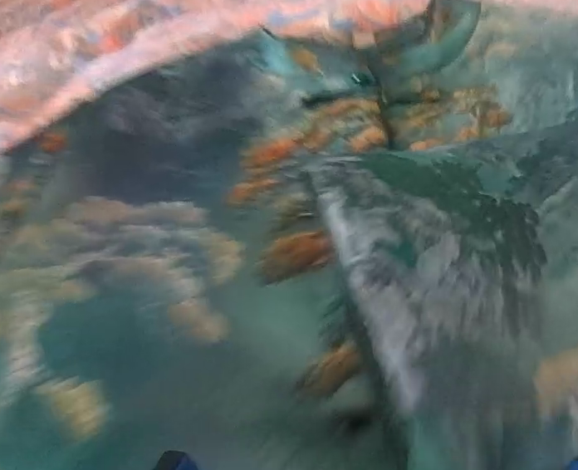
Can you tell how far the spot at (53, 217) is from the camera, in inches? 8.9 inches.
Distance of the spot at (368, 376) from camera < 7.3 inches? Yes.
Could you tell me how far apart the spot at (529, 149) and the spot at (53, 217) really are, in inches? 8.3 inches.
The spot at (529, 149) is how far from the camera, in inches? 7.3 inches.
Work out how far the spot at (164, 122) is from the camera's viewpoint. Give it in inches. 10.7 inches.
